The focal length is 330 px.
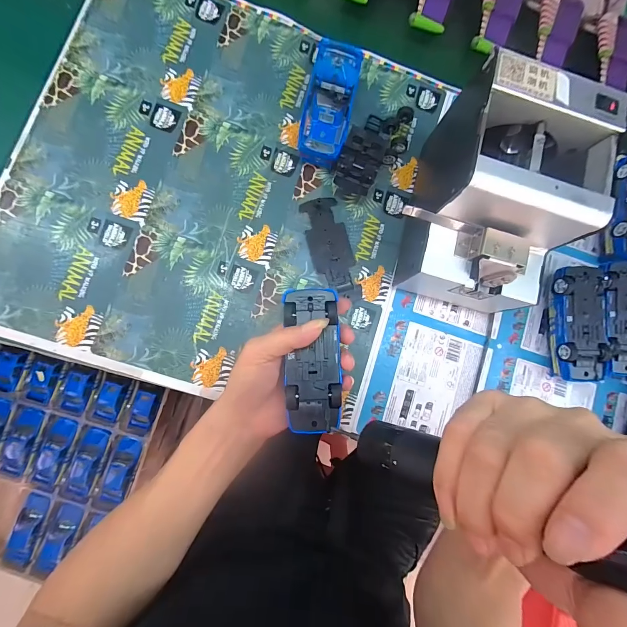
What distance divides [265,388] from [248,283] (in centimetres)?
12.8

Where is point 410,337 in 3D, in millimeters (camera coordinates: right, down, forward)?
(114, 28, 375)

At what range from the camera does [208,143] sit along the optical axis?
1.238 feet

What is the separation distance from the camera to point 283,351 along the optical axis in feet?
0.919

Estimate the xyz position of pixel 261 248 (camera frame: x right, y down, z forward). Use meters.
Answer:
(-0.058, -0.072, 0.370)

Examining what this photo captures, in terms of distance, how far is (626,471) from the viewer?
0.112 metres

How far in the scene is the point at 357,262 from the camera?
14.95 inches

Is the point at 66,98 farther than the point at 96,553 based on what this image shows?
Yes

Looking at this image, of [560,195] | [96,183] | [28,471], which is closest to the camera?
[560,195]

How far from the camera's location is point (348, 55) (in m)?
0.375

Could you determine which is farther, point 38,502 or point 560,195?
point 38,502

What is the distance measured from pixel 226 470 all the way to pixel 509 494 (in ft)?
0.795

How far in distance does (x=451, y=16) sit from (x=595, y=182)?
13.36 inches

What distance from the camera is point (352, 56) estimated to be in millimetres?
374

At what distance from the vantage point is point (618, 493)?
111mm

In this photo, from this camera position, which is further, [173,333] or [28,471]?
[28,471]

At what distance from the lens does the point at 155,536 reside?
0.283 m

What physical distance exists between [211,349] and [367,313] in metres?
0.177

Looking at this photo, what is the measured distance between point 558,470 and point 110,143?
0.465 metres

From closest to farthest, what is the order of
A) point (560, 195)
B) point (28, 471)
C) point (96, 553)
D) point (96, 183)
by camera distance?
point (560, 195)
point (96, 553)
point (96, 183)
point (28, 471)

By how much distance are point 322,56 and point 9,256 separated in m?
0.397

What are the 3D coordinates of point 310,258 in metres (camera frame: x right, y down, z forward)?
(-0.003, -0.063, 0.373)

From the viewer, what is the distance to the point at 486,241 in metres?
0.287
